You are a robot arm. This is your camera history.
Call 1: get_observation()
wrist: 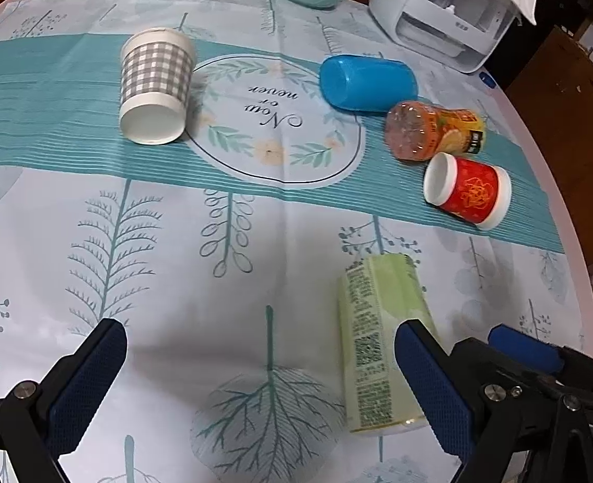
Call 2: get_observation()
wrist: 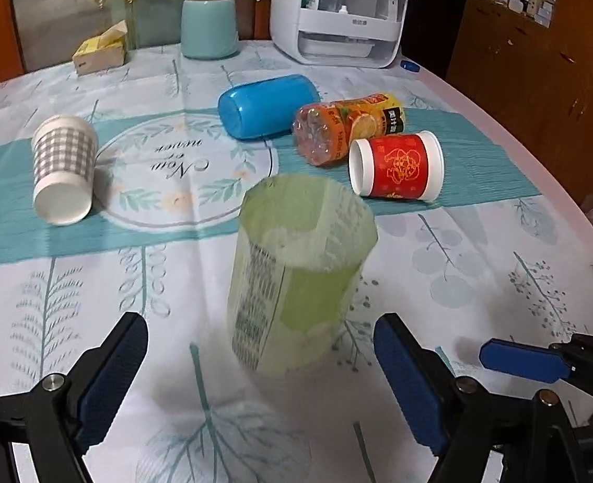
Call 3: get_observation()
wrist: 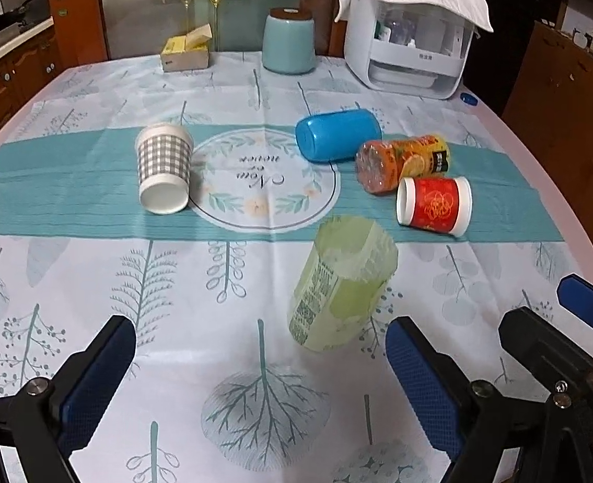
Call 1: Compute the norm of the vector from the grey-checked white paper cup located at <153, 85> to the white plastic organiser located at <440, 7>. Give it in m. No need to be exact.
0.51
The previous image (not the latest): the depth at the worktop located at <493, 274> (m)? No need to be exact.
0.26
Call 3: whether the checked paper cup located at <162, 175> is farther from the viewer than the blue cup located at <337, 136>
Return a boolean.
False
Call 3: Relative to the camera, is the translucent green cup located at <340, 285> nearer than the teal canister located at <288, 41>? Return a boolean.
True
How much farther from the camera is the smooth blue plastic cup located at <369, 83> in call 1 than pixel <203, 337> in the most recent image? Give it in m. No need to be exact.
0.05
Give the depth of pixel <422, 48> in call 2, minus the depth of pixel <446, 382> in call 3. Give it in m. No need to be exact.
1.77
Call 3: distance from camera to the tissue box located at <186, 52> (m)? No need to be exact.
0.56
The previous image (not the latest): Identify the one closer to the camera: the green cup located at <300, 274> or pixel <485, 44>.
green cup located at <300, 274>
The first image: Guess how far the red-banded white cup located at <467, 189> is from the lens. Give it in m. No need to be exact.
0.27
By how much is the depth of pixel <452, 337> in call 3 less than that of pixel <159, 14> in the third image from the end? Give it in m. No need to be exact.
0.06
